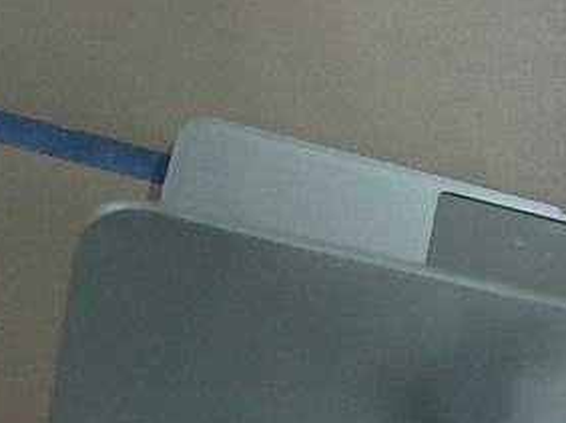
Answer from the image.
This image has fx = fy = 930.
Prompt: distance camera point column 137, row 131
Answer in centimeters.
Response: About 30.3 cm

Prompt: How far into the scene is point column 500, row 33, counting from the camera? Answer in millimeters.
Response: About 324 mm

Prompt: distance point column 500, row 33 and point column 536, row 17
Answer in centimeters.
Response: About 1.6 cm

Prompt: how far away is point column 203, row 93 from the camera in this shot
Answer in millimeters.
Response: About 308 mm

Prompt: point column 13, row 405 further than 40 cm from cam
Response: No

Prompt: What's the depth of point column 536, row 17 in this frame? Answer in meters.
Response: About 0.327 m

